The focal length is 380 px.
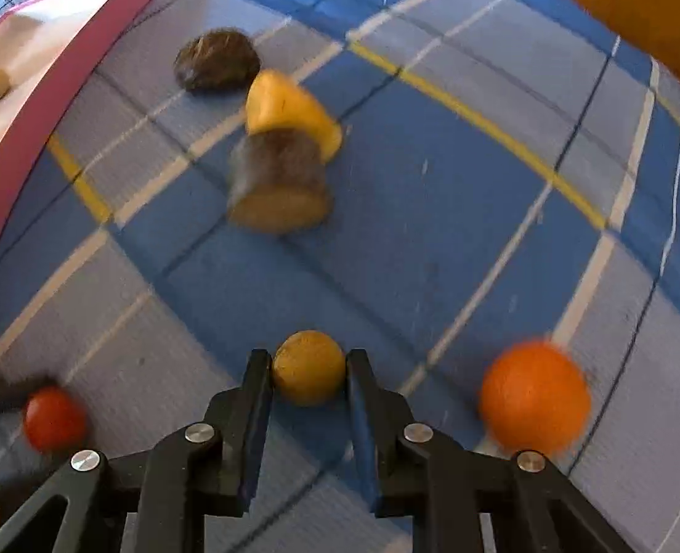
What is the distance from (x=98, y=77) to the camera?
175 mm

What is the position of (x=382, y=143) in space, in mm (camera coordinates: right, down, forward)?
(20, -59, 162)

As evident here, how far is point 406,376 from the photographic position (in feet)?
0.43

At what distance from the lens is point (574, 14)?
210 millimetres

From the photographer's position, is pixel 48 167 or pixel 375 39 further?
pixel 375 39

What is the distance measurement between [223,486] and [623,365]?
162 millimetres

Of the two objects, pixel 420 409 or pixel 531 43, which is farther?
pixel 531 43

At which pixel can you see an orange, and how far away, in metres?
(534, 399), 0.098 metres

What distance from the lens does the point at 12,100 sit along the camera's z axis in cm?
17.2

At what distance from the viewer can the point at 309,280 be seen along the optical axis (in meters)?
0.14

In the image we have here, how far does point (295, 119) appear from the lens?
13.5 centimetres

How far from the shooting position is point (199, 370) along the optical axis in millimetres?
127

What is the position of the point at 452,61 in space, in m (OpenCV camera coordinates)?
(0.066, -0.118, 0.181)

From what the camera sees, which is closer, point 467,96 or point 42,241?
point 42,241

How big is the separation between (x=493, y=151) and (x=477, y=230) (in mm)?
45

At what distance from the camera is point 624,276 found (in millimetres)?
142

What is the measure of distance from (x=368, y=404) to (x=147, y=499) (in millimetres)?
58

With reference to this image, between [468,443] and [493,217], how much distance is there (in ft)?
0.30

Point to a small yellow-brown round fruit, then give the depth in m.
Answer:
(308, 367), 0.108 m
